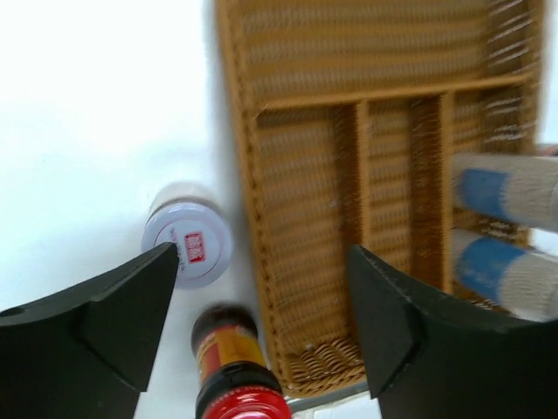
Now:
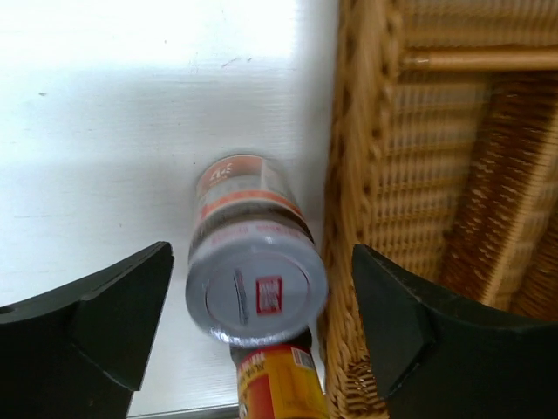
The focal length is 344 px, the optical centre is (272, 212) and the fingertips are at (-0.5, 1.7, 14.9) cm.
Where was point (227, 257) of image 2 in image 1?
[165, 222]
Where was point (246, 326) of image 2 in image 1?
[183, 274]
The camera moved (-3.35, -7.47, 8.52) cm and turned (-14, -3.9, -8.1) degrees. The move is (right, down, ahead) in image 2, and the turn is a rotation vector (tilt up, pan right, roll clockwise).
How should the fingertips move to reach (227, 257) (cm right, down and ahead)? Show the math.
Same point in image 1: (165, 222)
Lens distortion: small
Without the rotation = (165, 222) rotated by (14, 3.9, 8.1) degrees = (193, 124)
Shift in y = 124 − 257 = -133 px
Pixels from centre = 124 − 212 = -88 px
Depth = (focal length × move down − pixels from centre × move ahead) ÷ shift = (344 × (-7.47) − (-88) × 8.52) ÷ (-133) = (-2569.68 − (-749.76)) ÷ (-133) = -1819.92 ÷ (-133) = 13.7 cm
Right of the camera = (x − centre x) × depth ÷ focal length = (227 − 272) × 13.7 ÷ 344 = -1.8 cm
Down from the camera = (y − centre y) × depth ÷ focal length = (257 − 212) × 13.7 ÷ 344 = 1.8 cm
From the fingertips = (right, down, depth) − fingertips = (-1.8, 1.8, 13.7) − (-0.5, 1.7, 14.9) = (-1.3, 0.1, -1.2) cm
Between the fingers? yes
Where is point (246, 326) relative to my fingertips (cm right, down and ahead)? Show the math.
Same point in image 1: (183, 274)
Lens distortion: small
Without the rotation = (183, 274) rotated by (14, 3.9, 8.1) degrees = (207, 178)
Shift in y = 178 − 326 = -148 px
Pixels from centre = 178 − 212 = -34 px
Depth = (focal length × move down − pixels from centre × move ahead) ÷ shift = (344 × (-7.47) − (-34) × 8.52) ÷ (-148) = (-2569.68 − (-289.68)) ÷ (-148) = -2280 ÷ (-148) = 15.4 cm
Right of the camera = (x − centre x) × depth ÷ focal length = (246 − 272) × 15.4 ÷ 344 = -1.2 cm
Down from the camera = (y − centre y) × depth ÷ focal length = (326 − 212) × 15.4 ÷ 344 = 5.1 cm
From the fingertips = (right, down, depth) − fingertips = (-1.2, 5.1, 15.4) − (-0.5, 1.7, 14.9) = (-0.7, 3.4, 0.5) cm
Between the fingers? no
